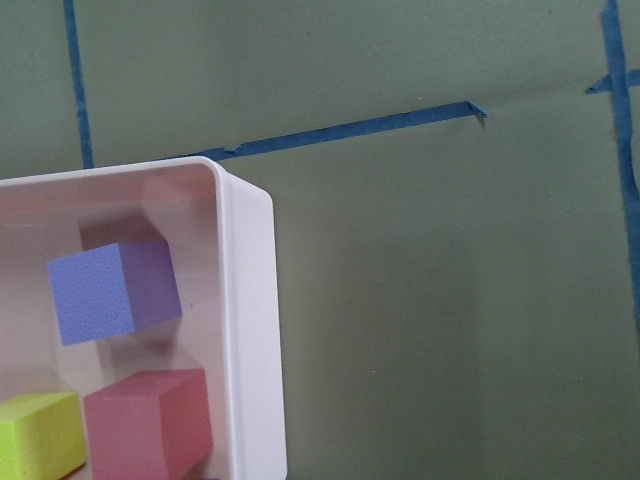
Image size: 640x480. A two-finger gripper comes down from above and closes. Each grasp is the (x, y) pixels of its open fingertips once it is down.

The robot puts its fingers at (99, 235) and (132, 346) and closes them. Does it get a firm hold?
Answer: Yes

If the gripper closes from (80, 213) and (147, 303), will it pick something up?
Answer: No

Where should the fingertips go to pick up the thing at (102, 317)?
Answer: [[111, 235], [125, 344]]

